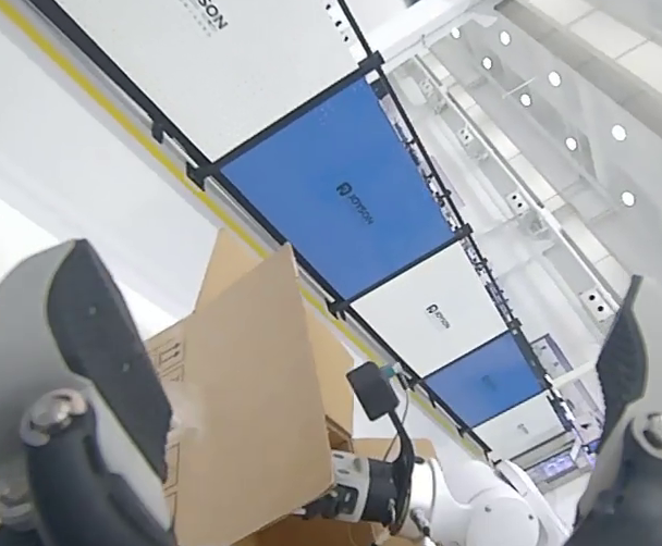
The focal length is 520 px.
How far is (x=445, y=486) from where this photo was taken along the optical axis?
0.48 meters

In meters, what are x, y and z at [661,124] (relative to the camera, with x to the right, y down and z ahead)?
(5.946, -2.677, 8.804)

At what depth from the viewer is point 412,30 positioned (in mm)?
9478

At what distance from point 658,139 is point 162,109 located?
932.6cm

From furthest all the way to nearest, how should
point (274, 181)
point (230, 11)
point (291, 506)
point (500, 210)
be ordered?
point (500, 210), point (274, 181), point (230, 11), point (291, 506)

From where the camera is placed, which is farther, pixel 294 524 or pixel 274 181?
pixel 274 181

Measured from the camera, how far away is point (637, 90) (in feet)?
29.78

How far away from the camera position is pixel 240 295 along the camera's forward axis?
1.502ft

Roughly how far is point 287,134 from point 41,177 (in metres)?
1.37

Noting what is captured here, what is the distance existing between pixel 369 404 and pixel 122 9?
91.97 inches

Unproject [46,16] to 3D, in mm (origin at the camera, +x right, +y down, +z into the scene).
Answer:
(-1215, -1090, 2194)

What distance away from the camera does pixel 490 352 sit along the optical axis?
4.76 meters

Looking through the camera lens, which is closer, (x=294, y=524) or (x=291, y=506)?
(x=291, y=506)

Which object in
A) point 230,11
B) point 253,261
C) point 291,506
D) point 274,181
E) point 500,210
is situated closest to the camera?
point 291,506

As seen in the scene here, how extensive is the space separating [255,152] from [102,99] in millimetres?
793

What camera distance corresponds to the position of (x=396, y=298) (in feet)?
12.77

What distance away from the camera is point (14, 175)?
1.57 metres

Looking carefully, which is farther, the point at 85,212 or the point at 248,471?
the point at 85,212

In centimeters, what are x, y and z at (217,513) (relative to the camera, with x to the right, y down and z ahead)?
(-7.6, 16.2, 35.4)

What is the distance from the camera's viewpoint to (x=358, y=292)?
3.75 meters

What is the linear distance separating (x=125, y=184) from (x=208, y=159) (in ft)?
2.29

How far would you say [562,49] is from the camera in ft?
32.22

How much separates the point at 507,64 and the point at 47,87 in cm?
1064.1
